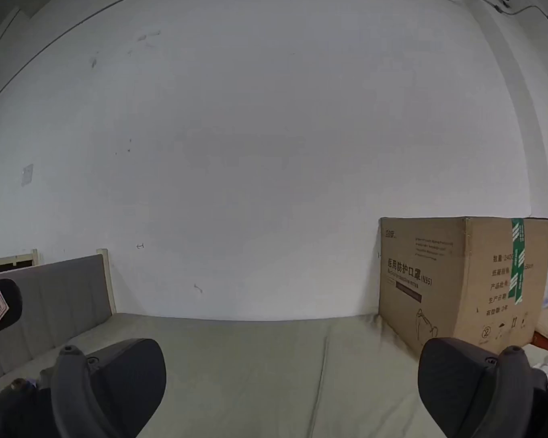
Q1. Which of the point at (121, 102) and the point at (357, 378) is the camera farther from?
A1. point at (121, 102)

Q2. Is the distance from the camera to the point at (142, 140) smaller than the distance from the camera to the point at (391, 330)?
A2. no

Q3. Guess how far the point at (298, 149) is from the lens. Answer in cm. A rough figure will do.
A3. 107

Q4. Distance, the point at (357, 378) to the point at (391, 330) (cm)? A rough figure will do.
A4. 39

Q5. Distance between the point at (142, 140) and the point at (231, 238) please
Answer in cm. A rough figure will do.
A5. 77

